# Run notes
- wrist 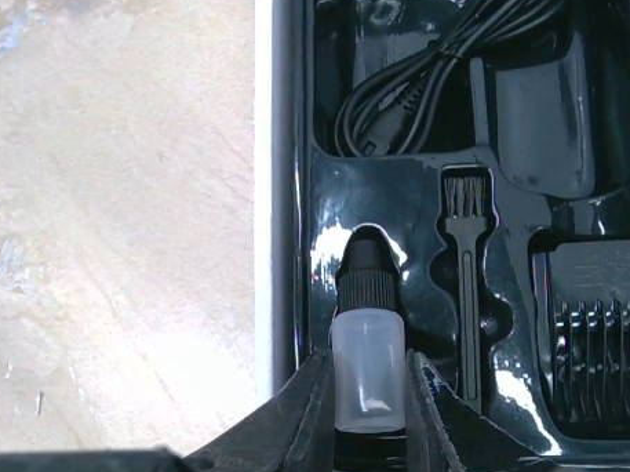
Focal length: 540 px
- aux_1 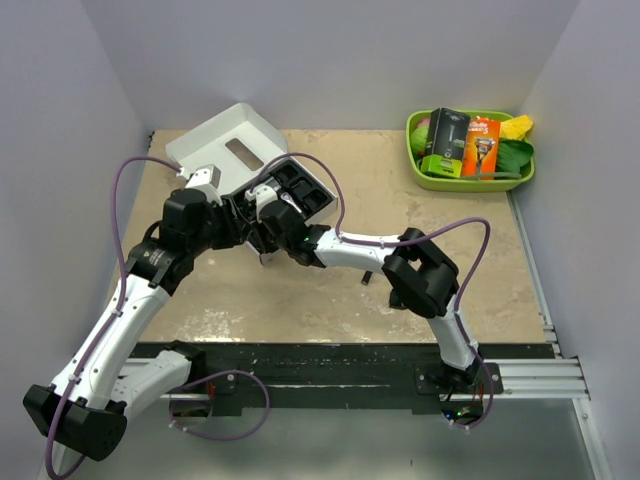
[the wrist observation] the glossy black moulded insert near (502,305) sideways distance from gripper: right: 3.9 cm
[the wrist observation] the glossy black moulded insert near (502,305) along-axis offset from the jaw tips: 1.9 cm
